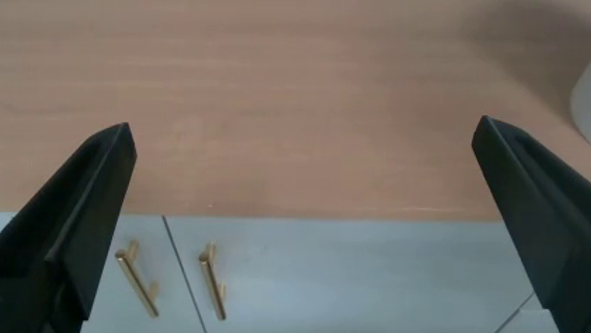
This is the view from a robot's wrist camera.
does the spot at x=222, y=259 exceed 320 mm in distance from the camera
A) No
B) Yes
B

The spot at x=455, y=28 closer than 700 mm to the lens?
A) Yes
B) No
A

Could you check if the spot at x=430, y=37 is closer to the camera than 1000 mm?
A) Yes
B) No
A

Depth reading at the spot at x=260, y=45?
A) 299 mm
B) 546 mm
B

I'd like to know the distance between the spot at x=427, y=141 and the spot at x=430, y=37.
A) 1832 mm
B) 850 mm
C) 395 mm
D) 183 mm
D

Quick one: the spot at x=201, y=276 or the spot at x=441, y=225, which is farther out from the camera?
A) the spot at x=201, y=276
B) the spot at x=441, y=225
A

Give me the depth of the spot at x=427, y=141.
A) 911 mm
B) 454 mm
B

